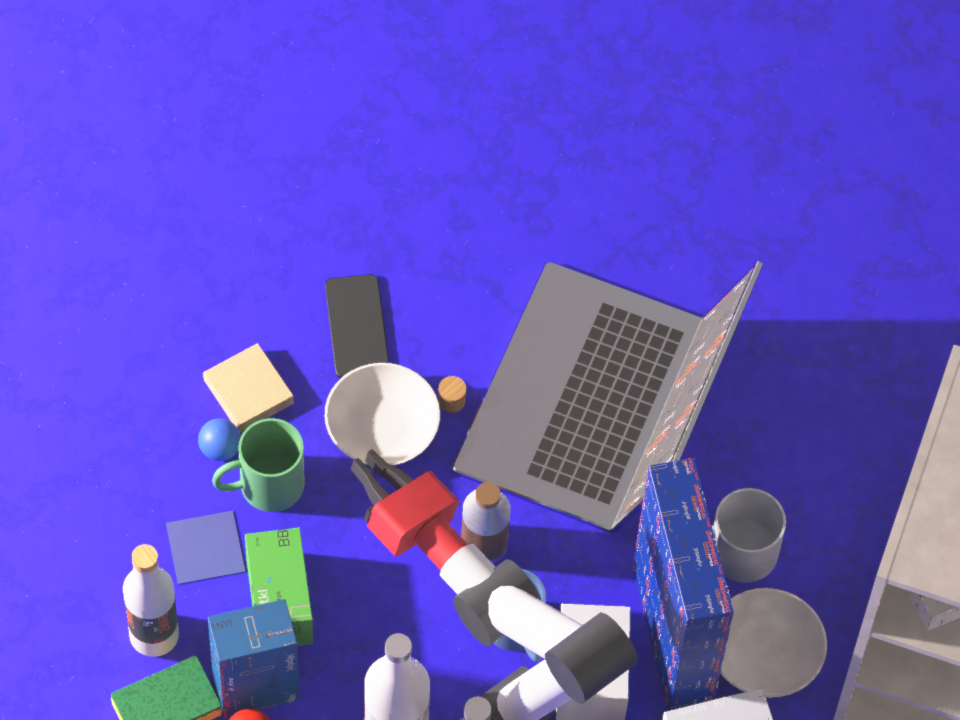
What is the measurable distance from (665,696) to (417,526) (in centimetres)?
44.8

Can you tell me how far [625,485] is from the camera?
4.71m

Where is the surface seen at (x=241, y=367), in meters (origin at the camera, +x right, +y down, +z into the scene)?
(-0.301, 0.009, 4.763)

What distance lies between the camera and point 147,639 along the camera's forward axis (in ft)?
14.95

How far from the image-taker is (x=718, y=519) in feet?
15.26

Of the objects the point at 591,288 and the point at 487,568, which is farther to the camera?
the point at 591,288

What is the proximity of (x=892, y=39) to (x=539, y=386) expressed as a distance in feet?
2.34

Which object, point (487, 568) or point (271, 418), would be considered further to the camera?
point (271, 418)

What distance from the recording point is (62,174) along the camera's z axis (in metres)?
4.91

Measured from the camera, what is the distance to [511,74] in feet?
16.40

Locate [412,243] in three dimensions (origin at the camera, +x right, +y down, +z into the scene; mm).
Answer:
(-87, -151, 4877)

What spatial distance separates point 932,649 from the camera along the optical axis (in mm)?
4299

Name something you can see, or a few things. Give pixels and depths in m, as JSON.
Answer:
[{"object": "bottle", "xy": [397, 684], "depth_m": 4.347}, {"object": "mug", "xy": [749, 534], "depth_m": 4.697}]

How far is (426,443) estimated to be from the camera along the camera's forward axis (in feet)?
15.44

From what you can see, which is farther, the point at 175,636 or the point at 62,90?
the point at 62,90

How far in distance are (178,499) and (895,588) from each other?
93.3 centimetres

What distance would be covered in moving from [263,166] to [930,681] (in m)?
1.14

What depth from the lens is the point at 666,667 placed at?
14.898 feet
